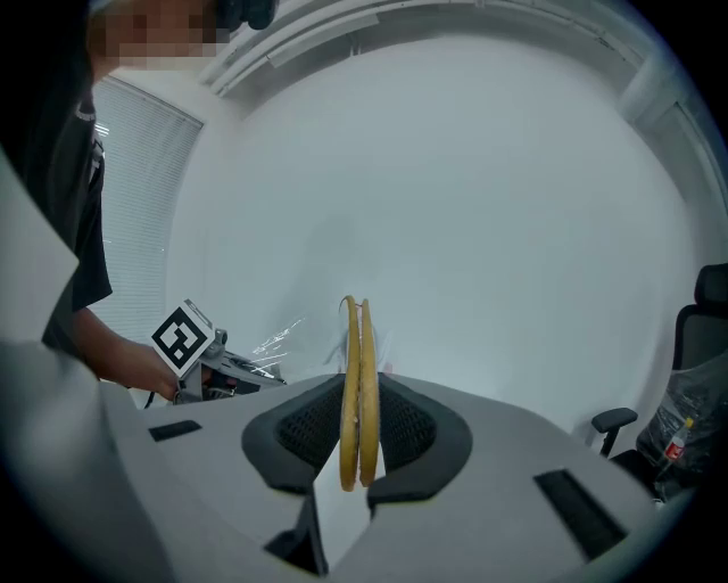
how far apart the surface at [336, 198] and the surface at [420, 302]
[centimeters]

about 45.1 cm

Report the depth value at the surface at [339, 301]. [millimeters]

about 552 mm

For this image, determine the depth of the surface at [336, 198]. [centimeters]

about 56.6 cm

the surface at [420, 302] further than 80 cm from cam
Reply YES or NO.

NO

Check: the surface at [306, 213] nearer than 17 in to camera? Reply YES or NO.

NO

